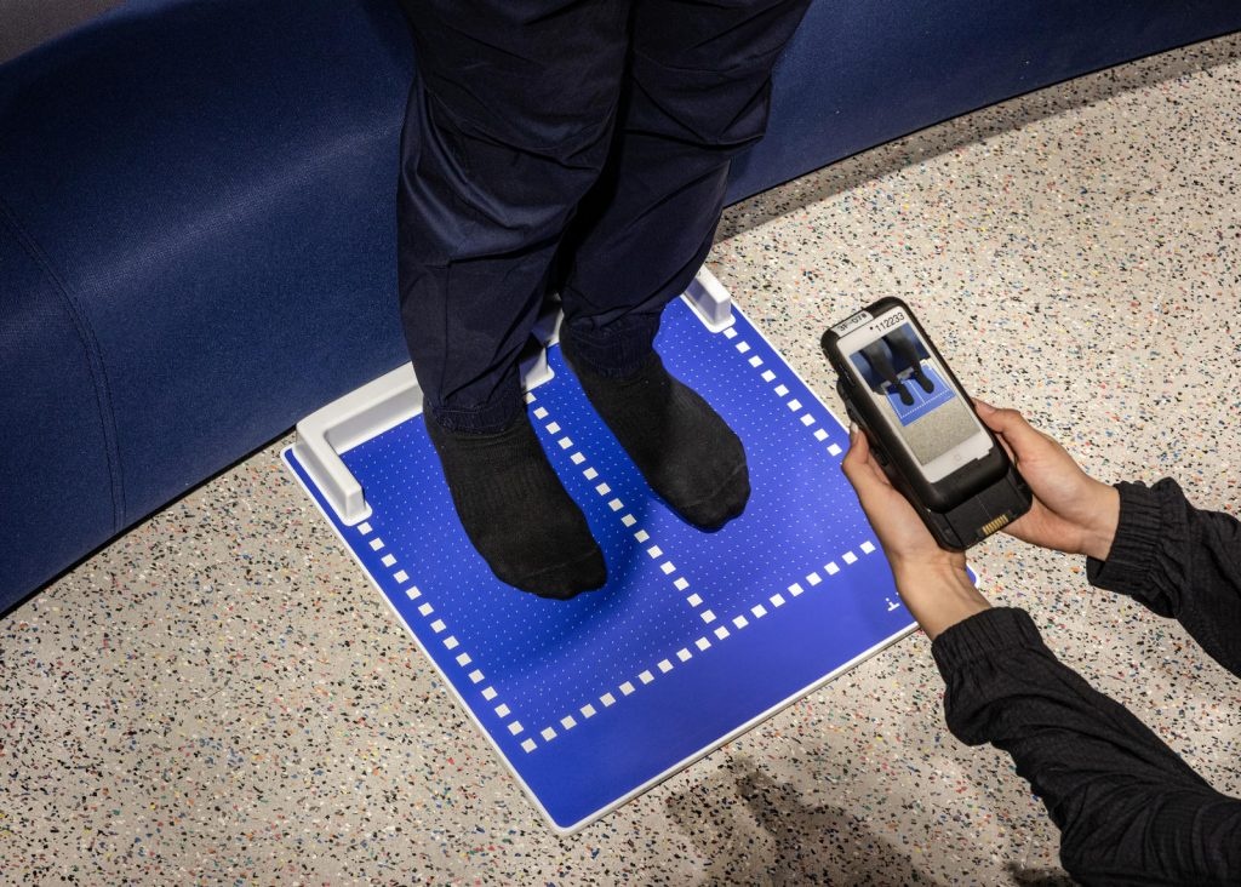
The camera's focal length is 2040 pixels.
Taking its longest dimension, the black sock @ column 670, row 439 measures about 22 centimetres.
From the image, the width of the black sock @ column 670, row 439 is estimated at 8 centimetres.
The real width of the blue foot scanning mat @ column 662, row 583 is roughly 40 centimetres.
Looking through the camera, the blue foot scanning mat @ column 662, row 583 is about 175 centimetres away.
The range from the camera to the black sock @ column 670, row 439 is 175 centimetres.
